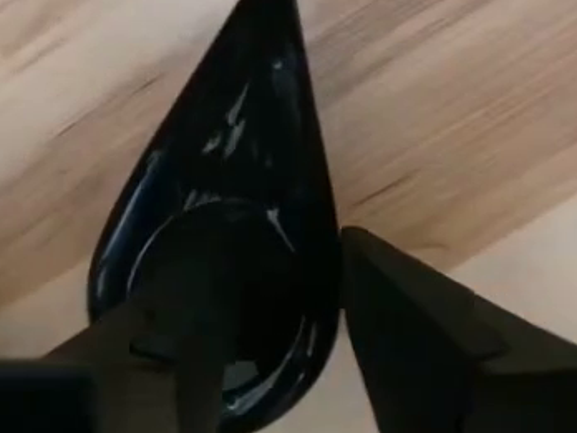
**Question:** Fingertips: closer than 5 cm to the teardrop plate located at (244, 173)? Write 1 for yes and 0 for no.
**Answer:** 1

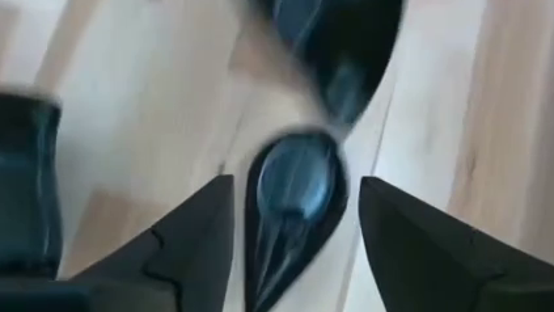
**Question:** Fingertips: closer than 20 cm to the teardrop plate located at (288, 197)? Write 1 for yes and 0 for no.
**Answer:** 1

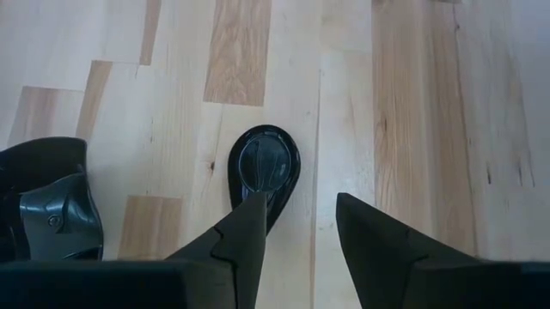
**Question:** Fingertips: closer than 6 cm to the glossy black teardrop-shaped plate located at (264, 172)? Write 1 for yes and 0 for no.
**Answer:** 0

